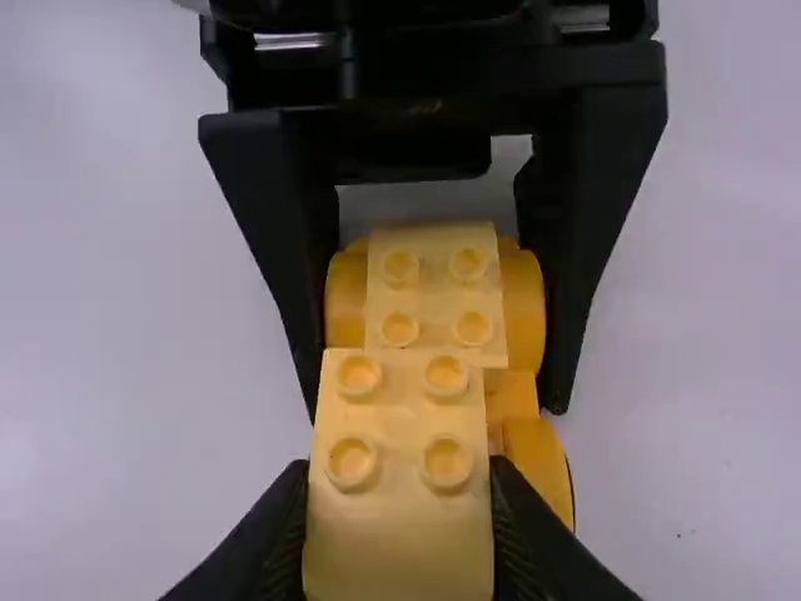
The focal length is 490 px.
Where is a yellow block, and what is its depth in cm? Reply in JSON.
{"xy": [398, 520], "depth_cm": 8.5}
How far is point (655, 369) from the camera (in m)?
0.15
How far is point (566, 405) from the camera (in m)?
0.14
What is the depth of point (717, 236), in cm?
17.0
